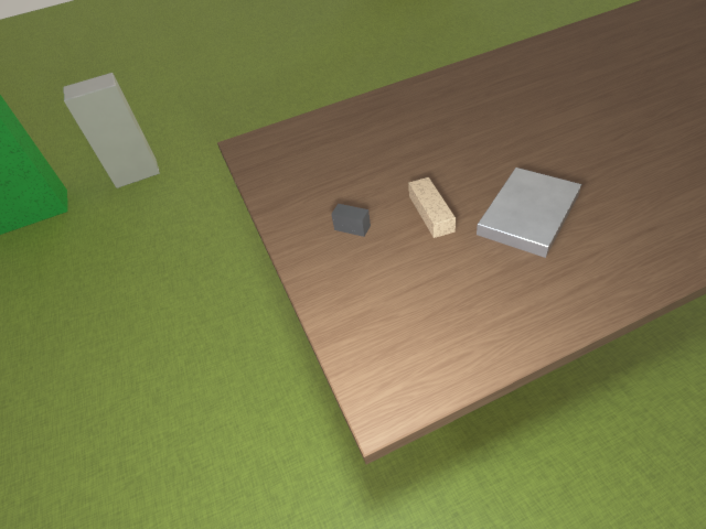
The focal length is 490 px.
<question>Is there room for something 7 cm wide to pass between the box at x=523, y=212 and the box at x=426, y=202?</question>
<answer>no</answer>
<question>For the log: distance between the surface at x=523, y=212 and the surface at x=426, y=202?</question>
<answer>roughly 17 cm</answer>
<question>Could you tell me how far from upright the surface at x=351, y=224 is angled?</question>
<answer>roughly 1 degree</answer>
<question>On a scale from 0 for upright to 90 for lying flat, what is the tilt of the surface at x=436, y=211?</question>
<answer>roughly 90 degrees</answer>
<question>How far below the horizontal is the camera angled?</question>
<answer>roughly 47 degrees</answer>
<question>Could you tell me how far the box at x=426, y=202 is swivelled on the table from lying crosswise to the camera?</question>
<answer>roughly 74 degrees</answer>
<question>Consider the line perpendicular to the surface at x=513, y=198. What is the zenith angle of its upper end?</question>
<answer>roughly 0 degrees</answer>
